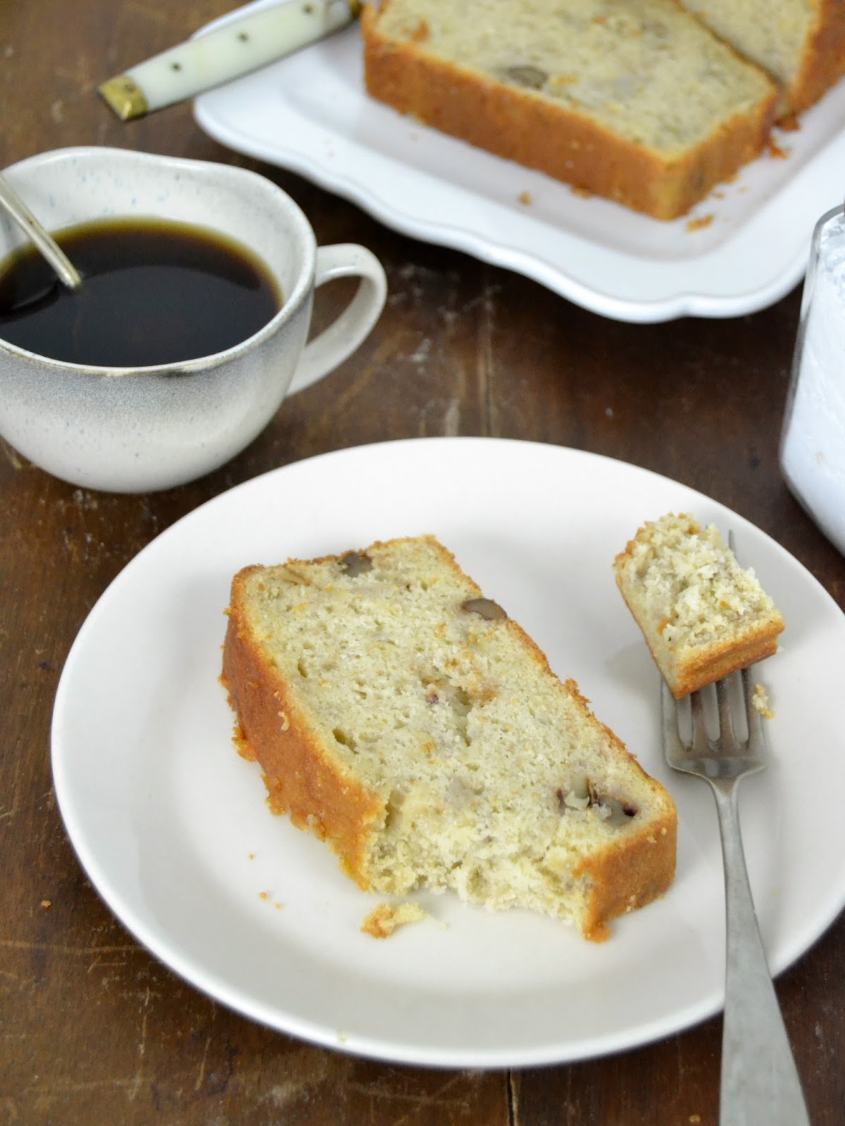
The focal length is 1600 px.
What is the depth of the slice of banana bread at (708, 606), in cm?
44.6
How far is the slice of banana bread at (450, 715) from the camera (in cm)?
41.8
